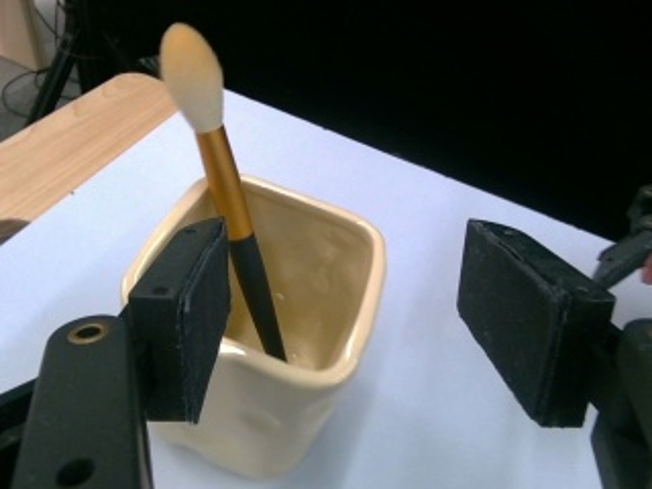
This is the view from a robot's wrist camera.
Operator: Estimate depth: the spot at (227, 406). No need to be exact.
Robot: 0.16 m.
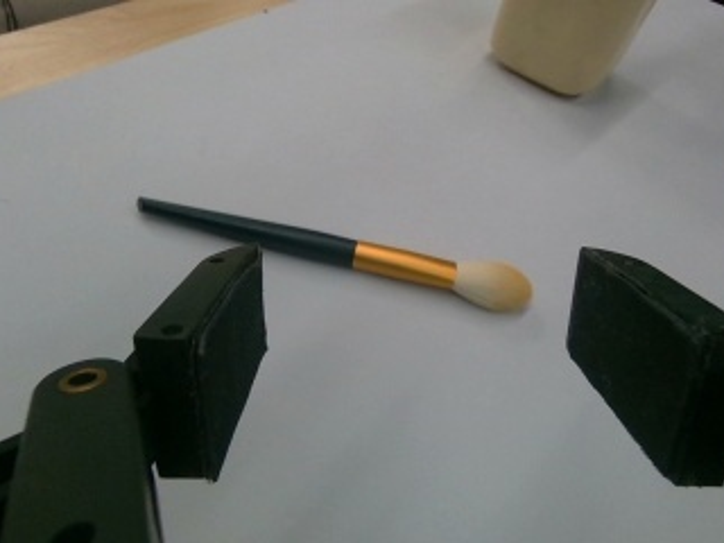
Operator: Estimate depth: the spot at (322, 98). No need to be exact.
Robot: 0.31 m.
